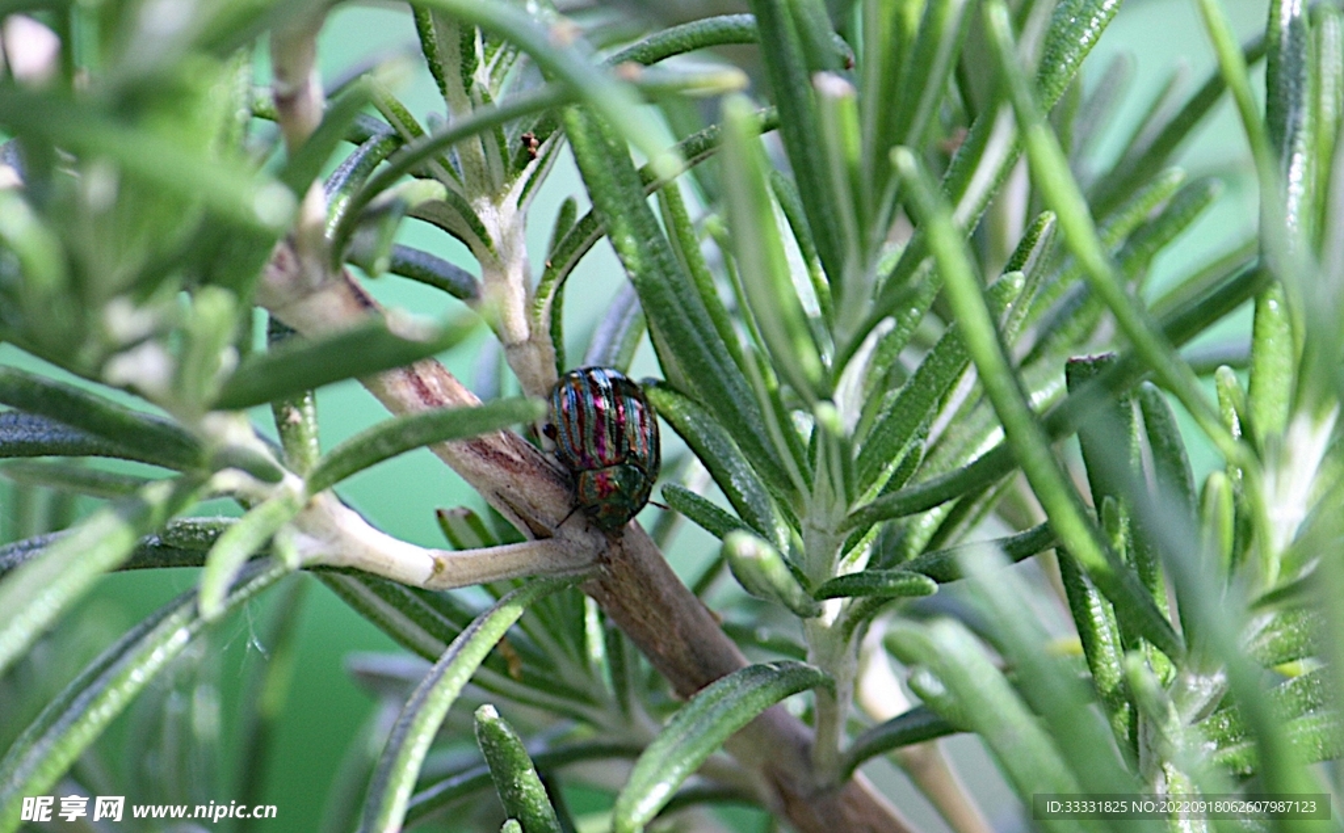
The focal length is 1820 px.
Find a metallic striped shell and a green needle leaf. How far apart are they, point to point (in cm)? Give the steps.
Metallic striped shell: pixel (605, 442), depth ~ 8.7 cm
Green needle leaf: pixel (1023, 413), depth ~ 7.2 cm
Difference in the image plane ~ 1.7 cm
Depth difference = 8.7 - 7.2 = 1.5 cm
Straight-line distance = sqrt(difference in the image plane**2 + depth difference**2) = sqrt(1.7**2 + 1.5**2) = 2.3 cm
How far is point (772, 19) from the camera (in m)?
0.078
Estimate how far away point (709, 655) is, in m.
0.096
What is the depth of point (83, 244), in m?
0.063
